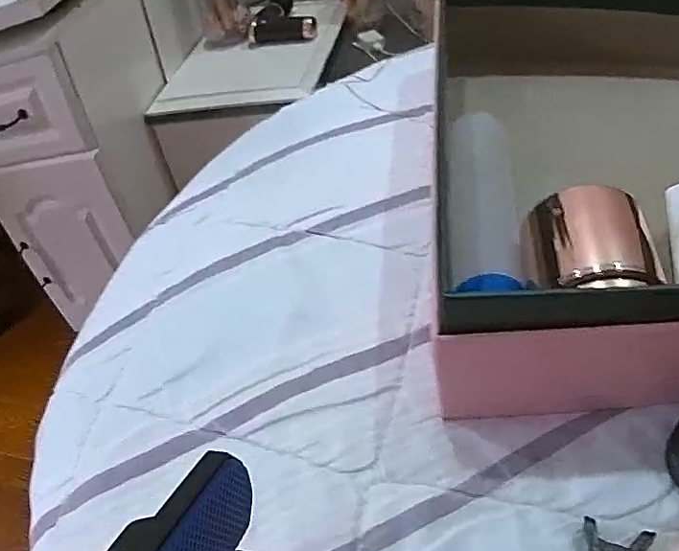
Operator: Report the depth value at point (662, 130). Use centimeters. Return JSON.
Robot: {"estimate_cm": 26.4}
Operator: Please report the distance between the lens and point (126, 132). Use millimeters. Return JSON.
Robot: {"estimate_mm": 896}
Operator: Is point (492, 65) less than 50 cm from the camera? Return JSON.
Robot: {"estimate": true}
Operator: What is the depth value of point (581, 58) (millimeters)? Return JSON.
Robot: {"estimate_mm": 308}
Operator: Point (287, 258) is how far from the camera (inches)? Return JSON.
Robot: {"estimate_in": 9.6}
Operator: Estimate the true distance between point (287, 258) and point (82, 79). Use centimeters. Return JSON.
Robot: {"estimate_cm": 68.9}
